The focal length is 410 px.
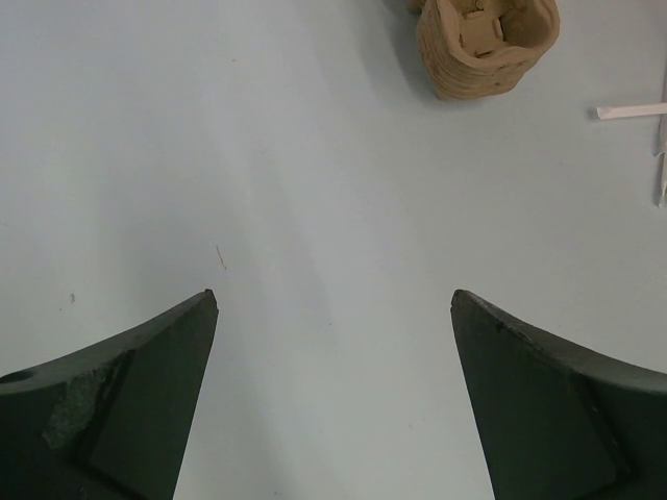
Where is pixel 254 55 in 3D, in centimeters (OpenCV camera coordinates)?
(-8.7, -20.9, 42.7)

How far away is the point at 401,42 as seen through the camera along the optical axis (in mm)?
448

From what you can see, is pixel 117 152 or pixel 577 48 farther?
pixel 577 48

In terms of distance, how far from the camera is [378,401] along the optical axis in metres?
0.389

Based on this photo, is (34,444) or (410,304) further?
(410,304)

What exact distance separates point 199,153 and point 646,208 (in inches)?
19.22

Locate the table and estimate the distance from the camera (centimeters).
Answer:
(313, 156), 41.8 centimeters

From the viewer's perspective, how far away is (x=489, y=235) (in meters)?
0.426

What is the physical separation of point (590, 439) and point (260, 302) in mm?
342

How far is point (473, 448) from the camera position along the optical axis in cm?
39.3

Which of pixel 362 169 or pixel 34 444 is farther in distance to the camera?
pixel 362 169

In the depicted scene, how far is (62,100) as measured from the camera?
0.398 m

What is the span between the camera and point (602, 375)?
7.5 centimetres

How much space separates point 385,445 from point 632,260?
0.331 metres

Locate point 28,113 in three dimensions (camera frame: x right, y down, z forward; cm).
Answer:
(-30.0, -13.6, 39.2)

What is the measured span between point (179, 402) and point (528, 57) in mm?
377

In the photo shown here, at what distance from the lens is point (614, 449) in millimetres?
64

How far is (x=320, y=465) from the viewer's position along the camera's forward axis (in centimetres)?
37.5
